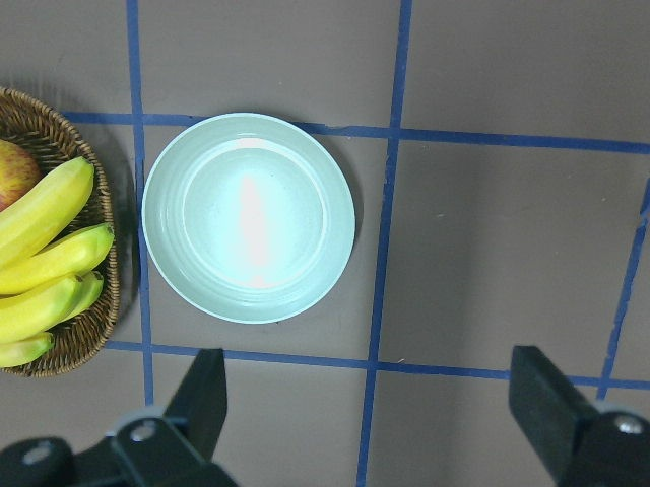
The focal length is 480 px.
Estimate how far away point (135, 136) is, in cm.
44.3
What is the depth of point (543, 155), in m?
0.430
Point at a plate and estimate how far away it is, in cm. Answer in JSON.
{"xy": [249, 208], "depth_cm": 44.9}
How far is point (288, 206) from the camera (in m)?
0.446
